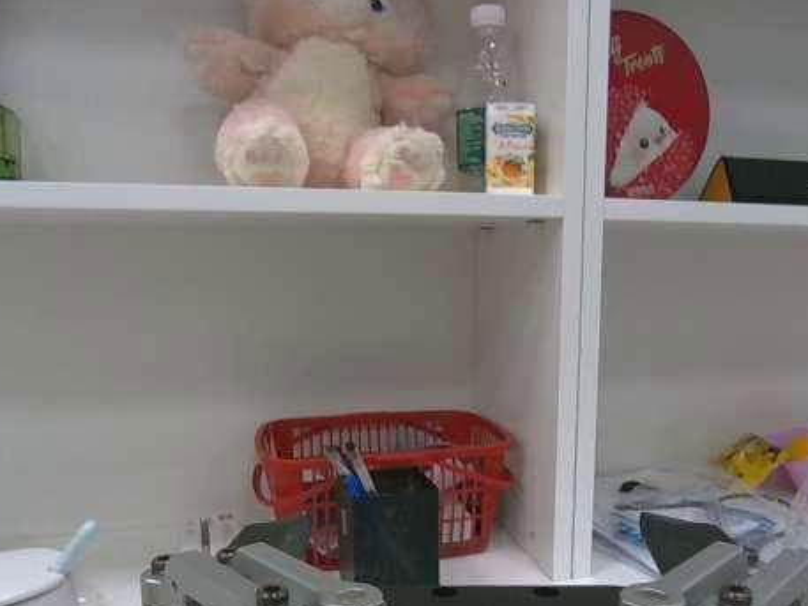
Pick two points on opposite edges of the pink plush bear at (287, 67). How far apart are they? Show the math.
Actual size ≈ 21.6 cm
Opposite edges: (196, 65), (419, 72)
Size in pixels = √((419 - 196)² + (72 - 65)²) = 223 px
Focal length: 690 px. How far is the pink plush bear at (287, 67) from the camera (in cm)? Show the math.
Distance = focal length × actual size / size in pixels = 690 × 21.6 / 223 = 66.8 cm
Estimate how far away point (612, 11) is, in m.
0.74
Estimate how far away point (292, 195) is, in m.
0.52
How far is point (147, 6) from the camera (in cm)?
68.2
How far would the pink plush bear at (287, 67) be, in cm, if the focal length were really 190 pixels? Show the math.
Distance = focal length × actual size / size in pixels = 190 × 21.6 / 223 = 18.4 cm
